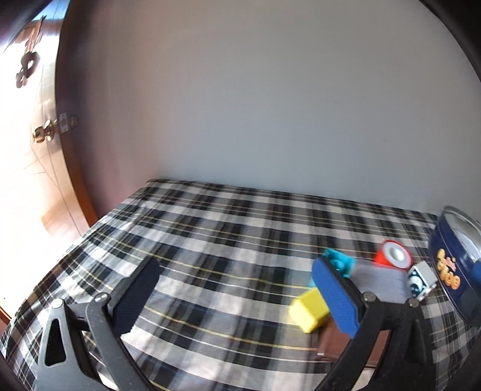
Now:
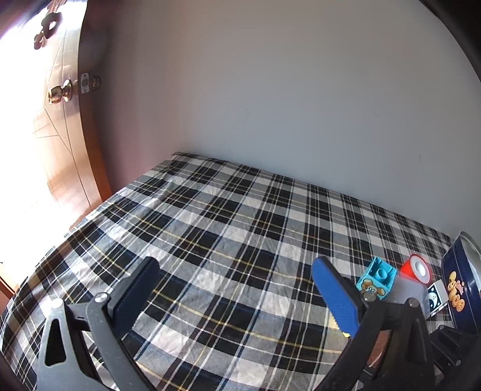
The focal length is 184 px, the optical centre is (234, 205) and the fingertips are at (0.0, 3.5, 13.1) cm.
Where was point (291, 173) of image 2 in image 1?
[257, 183]
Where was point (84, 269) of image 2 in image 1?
[72, 285]
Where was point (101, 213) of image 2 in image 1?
[86, 239]
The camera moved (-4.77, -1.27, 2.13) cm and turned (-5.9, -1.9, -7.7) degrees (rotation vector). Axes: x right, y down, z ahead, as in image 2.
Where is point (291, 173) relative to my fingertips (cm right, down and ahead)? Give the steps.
In image 1: (257, 183)
Lens distortion: too large to triangulate
Depth ≈ 34.5 cm
Right of the camera ≈ 11.0 cm
Down from the camera ≈ -6.4 cm
Offset = (right, down, depth) - fingertips = (11.0, -6.4, 34.5) - (0.0, 3.5, 13.1) = (11.0, -9.9, 21.4) cm
Would the fingertips close on that exact spot? no
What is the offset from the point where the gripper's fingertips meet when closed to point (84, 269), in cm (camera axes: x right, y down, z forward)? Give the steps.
In image 1: (72, 285)
Lens distortion: too large to triangulate
Depth ≈ 14.5 cm
Right of the camera ≈ -16.9 cm
Down from the camera ≈ 7.2 cm
Offset = (right, down, depth) - fingertips = (-16.9, 7.2, 14.5) - (0.0, 3.5, 13.1) = (-16.9, 3.7, 1.4) cm
Would the fingertips close on that exact spot? no
